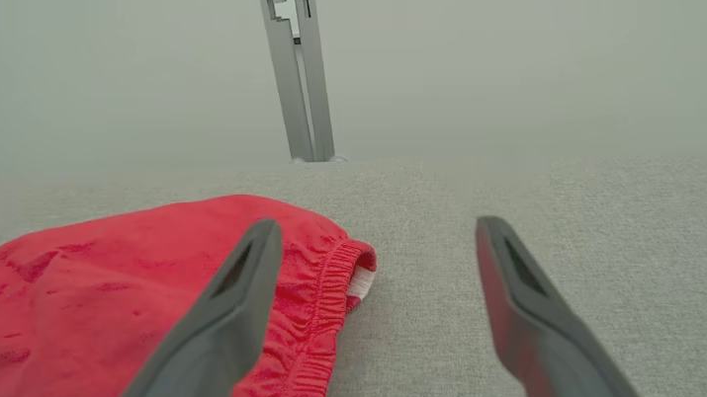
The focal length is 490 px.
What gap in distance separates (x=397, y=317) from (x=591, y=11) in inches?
23.22

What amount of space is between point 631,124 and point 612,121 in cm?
2.9

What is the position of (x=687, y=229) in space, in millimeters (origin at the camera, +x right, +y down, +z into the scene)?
(231, 21, 331)

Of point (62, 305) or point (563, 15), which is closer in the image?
point (62, 305)

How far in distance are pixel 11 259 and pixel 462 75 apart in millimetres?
614

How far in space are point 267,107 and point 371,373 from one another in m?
0.607

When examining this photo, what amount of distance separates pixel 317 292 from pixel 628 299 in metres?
0.179

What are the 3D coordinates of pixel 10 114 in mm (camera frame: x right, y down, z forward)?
(-602, -149, 851)

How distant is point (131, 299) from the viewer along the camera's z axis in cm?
23.4

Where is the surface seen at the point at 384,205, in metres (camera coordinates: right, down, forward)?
(0.025, 0.006, 0.395)

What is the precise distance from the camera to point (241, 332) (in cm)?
8.4

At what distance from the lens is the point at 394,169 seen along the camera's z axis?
18.16 inches

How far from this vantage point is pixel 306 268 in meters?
0.261

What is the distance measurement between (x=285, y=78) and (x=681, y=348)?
25.41 inches

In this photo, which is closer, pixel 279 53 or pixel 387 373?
pixel 387 373

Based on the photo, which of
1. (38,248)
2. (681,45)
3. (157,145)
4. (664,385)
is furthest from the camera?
(157,145)

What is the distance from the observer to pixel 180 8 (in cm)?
73.1

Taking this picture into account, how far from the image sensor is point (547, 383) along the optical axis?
0.236ft

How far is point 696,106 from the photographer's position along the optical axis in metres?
0.707

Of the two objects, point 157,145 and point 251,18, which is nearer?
point 251,18

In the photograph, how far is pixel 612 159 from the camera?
0.434 meters

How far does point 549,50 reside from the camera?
69.6cm

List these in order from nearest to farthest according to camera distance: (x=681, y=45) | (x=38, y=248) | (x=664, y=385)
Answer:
(x=664, y=385) < (x=38, y=248) < (x=681, y=45)
